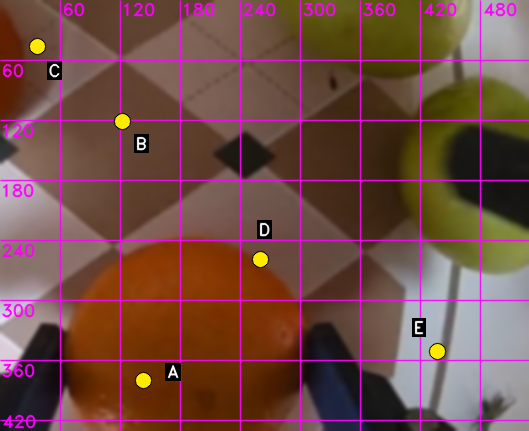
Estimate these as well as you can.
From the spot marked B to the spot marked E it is 0.144 meters.
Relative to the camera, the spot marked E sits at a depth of 0.165 meters.
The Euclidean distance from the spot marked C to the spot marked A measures 0.111 meters.
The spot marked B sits 0.136 meters from the camera.
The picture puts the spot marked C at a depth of 0.128 meters.
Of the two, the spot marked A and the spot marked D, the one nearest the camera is the spot marked A.
